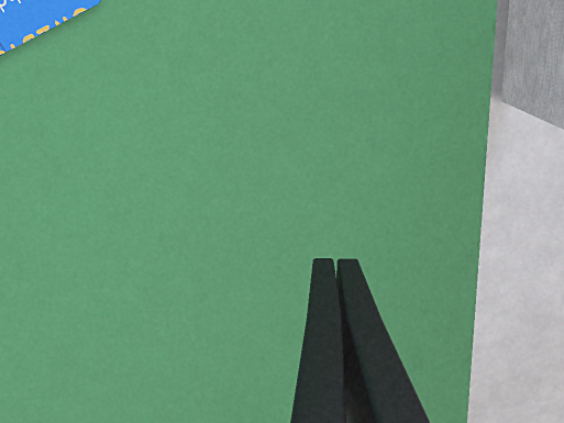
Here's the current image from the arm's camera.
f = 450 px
How far does point column 285, row 103 sit from point column 50, row 42?
A. 8 centimeters B. 18 centimeters
=> A
From where this photo was taken, how far away is point column 529, row 148?
A. 292 centimeters B. 56 centimeters C. 168 centimeters D. 97 centimeters
=> D
How far away from the viewer does point column 519, row 375 sit?
A. 254 centimeters B. 366 centimeters C. 122 centimeters D. 176 centimeters
=> C
How far away does point column 285, row 103 sit from the point where this was shot?
A. 37 centimeters B. 25 centimeters C. 55 centimeters D. 17 centimeters
=> D
Point column 516, row 324 vs point column 118, row 4: is the first one nearer the camera?
A. Yes B. No
=> B
How far is point column 167, row 98 from where the picture was taken?
A. 28 centimeters B. 17 centimeters
=> B
What's the distance between point column 118, row 4 and point column 167, row 98?
A. 3 centimeters B. 13 centimeters C. 7 centimeters D. 2 centimeters
=> A
